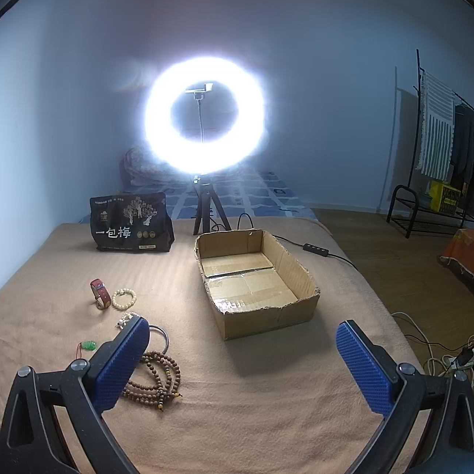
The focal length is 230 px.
Carrying the black printed bag at pixel (136, 223) to the cardboard box at pixel (258, 289) means a horizontal move to the right in the frame.
The horizontal direction the coiled wooden bead mala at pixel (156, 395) must move in the image to reach the cardboard box at pixel (258, 289) is right.
The answer for where the coiled wooden bead mala is vertically in the image relative to the cardboard box at pixel (258, 289) is down.
the coiled wooden bead mala is the destination; in depth from the camera, the cardboard box at pixel (258, 289) goes closer
